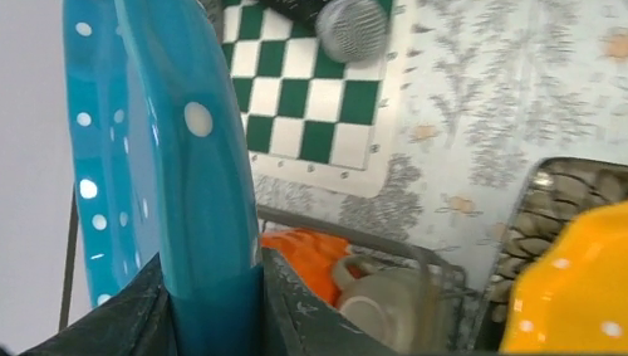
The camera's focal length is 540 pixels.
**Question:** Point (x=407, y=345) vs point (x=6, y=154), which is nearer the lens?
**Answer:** Point (x=407, y=345), it seems.

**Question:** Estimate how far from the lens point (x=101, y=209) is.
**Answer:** 260 millimeters or so.

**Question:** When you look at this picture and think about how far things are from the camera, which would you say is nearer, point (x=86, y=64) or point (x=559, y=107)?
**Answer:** Closer: point (x=86, y=64)

